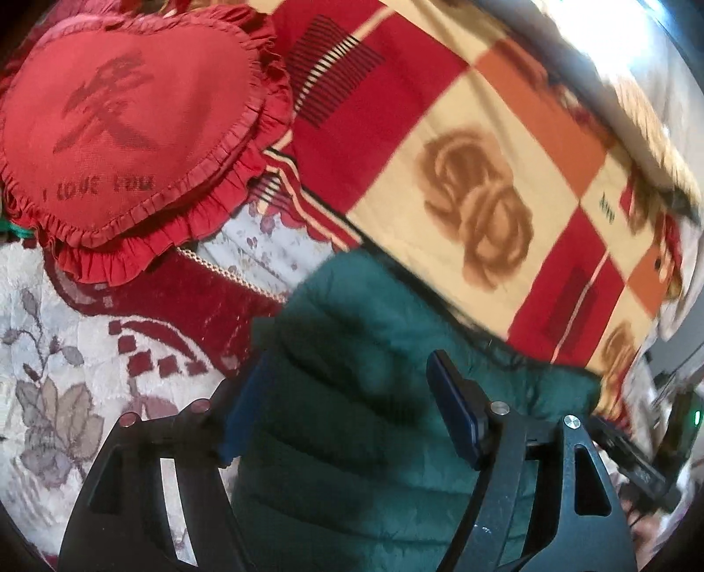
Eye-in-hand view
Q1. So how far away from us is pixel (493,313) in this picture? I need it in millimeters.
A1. about 330 millimeters

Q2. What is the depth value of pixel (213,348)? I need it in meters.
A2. about 0.250 meters

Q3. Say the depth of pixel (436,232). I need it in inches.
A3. about 12.2 inches

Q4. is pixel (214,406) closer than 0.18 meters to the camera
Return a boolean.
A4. true

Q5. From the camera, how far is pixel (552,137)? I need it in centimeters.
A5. about 25.8 centimeters

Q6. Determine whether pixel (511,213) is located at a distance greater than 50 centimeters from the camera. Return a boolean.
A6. false

